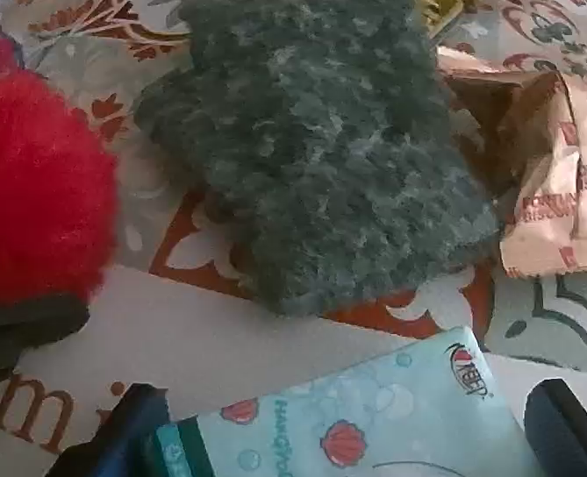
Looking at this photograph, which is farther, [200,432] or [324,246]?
[324,246]

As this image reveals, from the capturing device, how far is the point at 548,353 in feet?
0.430

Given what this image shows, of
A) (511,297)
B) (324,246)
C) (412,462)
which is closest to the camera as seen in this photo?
(412,462)

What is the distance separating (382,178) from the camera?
131mm

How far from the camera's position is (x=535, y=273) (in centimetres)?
13.3

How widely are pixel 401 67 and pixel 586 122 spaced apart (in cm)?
5.7

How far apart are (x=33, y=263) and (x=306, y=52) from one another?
95mm

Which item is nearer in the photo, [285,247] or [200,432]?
[200,432]

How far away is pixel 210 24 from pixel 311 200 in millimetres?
75

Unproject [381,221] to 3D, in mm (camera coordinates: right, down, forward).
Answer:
(20, -4, 122)

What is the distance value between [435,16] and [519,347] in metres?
0.124

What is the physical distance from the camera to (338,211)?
0.124 m

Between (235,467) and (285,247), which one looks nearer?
(235,467)

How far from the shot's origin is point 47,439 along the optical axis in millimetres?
118

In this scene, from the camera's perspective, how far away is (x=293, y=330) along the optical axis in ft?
0.448

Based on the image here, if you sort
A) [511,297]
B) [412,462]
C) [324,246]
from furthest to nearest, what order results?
[511,297] → [324,246] → [412,462]

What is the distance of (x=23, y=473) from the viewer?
4.44 inches

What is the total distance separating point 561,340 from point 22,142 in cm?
14.5

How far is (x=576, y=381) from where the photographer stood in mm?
126

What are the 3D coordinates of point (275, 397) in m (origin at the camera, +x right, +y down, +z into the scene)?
(-0.004, 0.029, 0.098)

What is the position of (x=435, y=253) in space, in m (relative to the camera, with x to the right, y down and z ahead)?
(0.033, 0.004, 0.124)

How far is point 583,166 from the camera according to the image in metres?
0.131

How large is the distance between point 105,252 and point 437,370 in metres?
0.088
